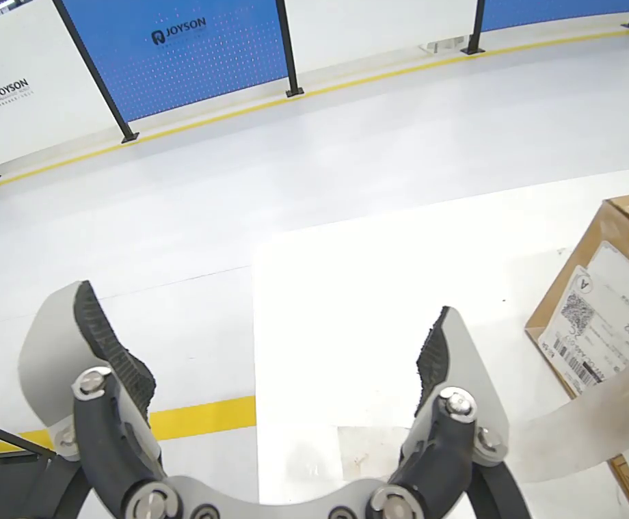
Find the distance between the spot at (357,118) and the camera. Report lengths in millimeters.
2306
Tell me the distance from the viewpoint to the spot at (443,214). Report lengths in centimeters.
52.4
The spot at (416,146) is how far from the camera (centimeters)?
196.6
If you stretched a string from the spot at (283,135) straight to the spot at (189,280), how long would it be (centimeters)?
131.0
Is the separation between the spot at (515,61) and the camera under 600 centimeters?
yes
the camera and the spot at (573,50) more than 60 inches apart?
yes
